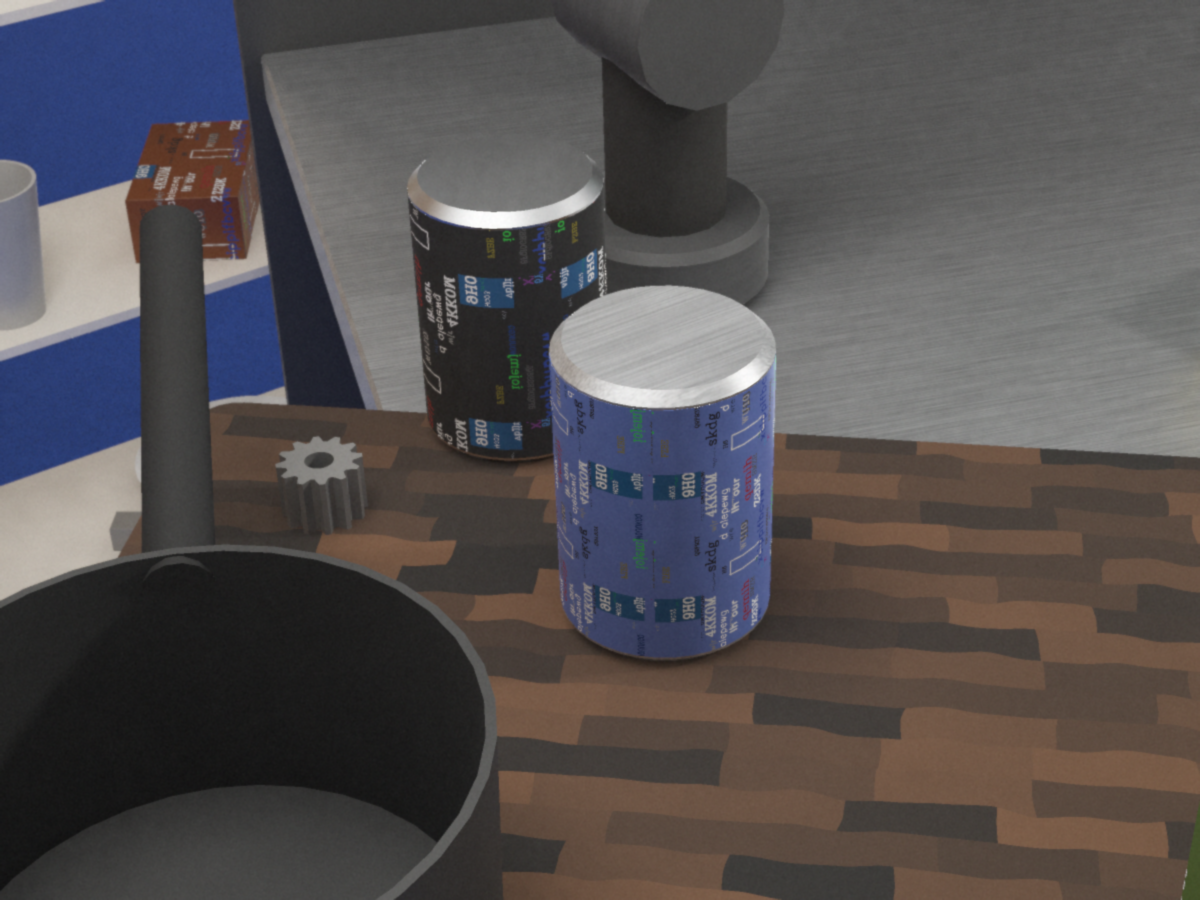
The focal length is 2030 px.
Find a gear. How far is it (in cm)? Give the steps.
Position in the image: (322, 485)
Opposite edges: (316, 437), (327, 534)
Size in the image = sqrt((327 - 316)**2 + (534 - 437)**2) = 98 px
Real size ~ 3.9 cm
Distance = focal length * real size / size in the image = 2030 * 3.9 / 98 = 80.8 cm
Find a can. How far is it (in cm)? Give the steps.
Position in the image: (501, 283)
Opposite edges: (503, 134), (514, 462)
Size in the image = sqrt((514 - 503)**2 + (462 - 134)**2) = 328 px
Real size ~ 12.7 cm
Distance = focal length * real size / size in the image = 2030 * 12.7 / 328 = 78.6 cm
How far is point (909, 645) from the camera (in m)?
0.70
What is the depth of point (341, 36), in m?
1.15
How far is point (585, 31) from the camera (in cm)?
84.3
